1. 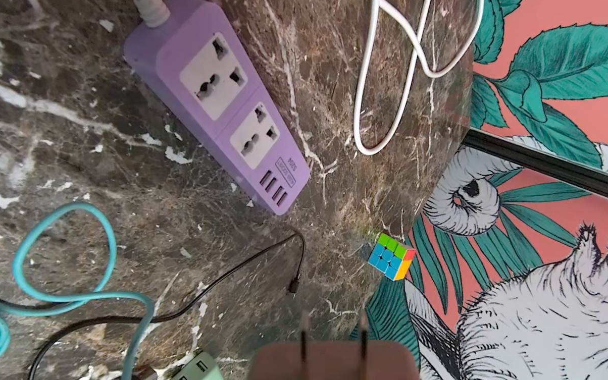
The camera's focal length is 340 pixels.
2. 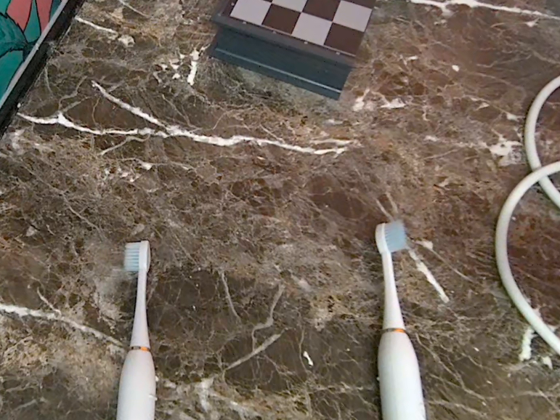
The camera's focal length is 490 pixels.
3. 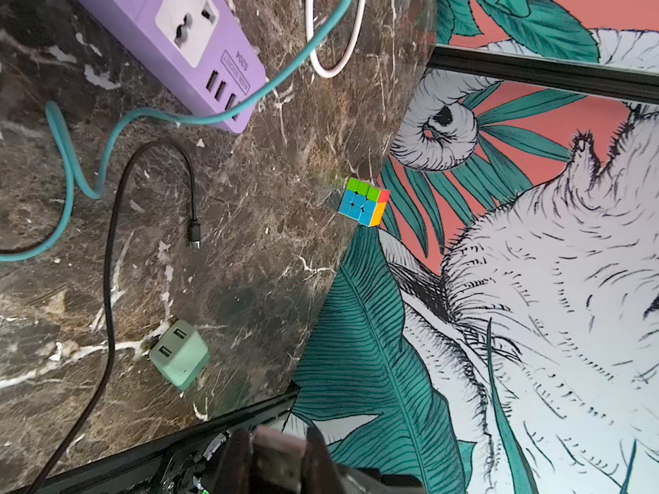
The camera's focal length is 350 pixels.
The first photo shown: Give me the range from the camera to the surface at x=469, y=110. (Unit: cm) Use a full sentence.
In camera coordinates, the surface at x=469, y=110 has a depth of 71.8cm.
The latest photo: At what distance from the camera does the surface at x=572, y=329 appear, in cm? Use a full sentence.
Relative to the camera, the surface at x=572, y=329 sits at a depth of 64.5cm.
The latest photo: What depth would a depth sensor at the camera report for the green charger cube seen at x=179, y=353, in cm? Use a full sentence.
Relative to the camera, the green charger cube seen at x=179, y=353 sits at a depth of 27.6cm.
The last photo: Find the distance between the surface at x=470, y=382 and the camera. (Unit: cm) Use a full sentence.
The range from the camera to the surface at x=470, y=382 is 66.4cm.
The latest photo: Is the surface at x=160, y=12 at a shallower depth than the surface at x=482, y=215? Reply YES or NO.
YES
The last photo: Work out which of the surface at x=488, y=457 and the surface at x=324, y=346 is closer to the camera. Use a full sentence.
The surface at x=488, y=457 and the surface at x=324, y=346 differ in depth, and the closer of them is the surface at x=488, y=457.
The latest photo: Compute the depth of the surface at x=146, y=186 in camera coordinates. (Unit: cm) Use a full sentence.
The surface at x=146, y=186 has a depth from the camera of 21.8cm.
